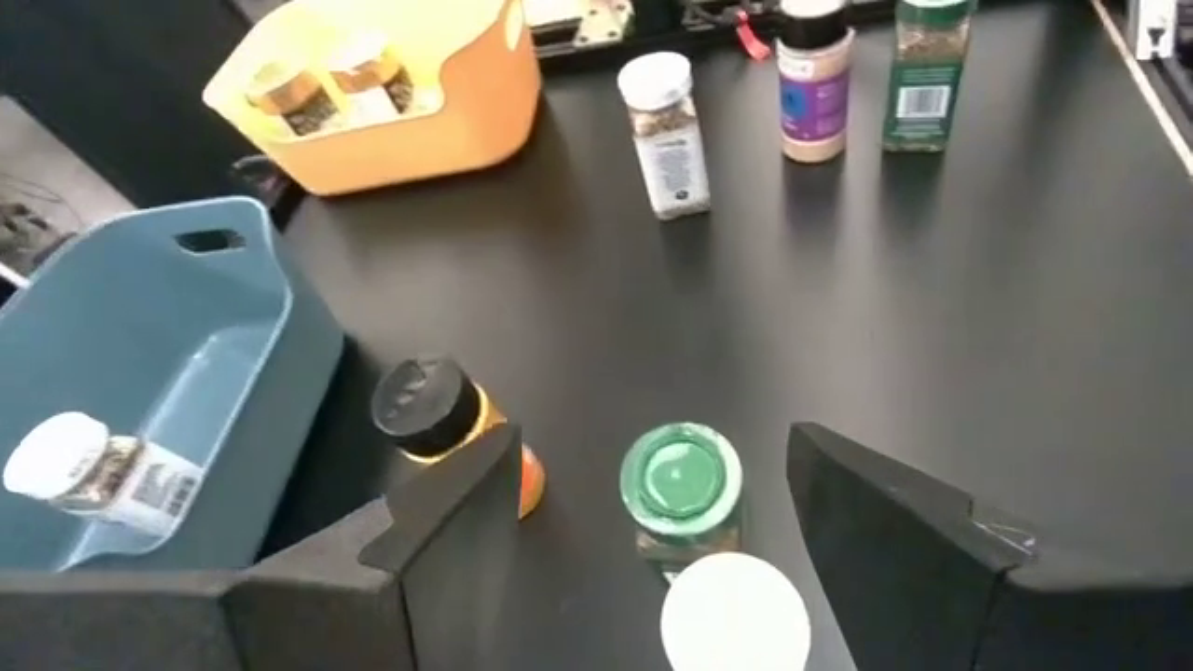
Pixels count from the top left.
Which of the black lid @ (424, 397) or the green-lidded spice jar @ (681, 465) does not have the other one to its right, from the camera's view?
the green-lidded spice jar
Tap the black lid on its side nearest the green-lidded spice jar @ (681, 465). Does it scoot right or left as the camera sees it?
left
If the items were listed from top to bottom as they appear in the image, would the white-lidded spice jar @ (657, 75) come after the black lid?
no
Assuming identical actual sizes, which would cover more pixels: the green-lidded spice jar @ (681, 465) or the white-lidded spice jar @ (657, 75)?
the green-lidded spice jar
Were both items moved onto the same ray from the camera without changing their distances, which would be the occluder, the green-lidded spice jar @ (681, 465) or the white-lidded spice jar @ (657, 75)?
the green-lidded spice jar
